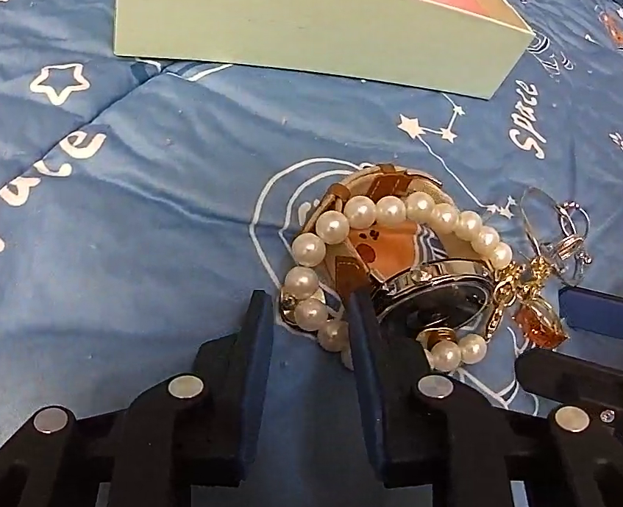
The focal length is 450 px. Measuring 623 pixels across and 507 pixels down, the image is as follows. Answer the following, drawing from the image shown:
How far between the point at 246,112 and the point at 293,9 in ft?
0.149

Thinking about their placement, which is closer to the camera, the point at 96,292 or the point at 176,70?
the point at 96,292

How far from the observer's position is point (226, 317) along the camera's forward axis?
12.3cm

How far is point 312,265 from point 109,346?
62mm

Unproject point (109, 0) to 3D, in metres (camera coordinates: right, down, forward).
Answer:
(-0.096, -0.115, 0.172)

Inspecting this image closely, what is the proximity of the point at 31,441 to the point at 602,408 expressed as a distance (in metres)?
0.148

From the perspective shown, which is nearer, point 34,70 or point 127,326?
point 127,326

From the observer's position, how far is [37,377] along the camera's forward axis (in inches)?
3.69

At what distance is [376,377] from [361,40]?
148 millimetres

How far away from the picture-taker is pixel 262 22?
162 millimetres

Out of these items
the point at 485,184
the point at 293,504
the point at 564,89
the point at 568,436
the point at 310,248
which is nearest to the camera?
the point at 568,436

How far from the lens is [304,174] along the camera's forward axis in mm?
158

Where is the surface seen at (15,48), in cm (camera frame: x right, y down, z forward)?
(-12.0, -7.6, 13.8)

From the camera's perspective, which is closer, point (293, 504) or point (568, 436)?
point (568, 436)

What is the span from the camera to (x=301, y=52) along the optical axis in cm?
17.9

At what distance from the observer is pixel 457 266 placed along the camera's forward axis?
129 millimetres

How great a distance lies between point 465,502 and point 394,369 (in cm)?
3.6

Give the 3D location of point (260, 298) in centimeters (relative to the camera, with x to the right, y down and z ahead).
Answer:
(-1.3, 1.2, 11.7)

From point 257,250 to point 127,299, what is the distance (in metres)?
0.043

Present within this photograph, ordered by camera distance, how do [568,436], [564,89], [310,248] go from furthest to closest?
[564,89] > [310,248] > [568,436]

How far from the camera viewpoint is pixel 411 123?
195 millimetres

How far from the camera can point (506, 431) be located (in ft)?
0.231

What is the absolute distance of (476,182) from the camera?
0.190 m
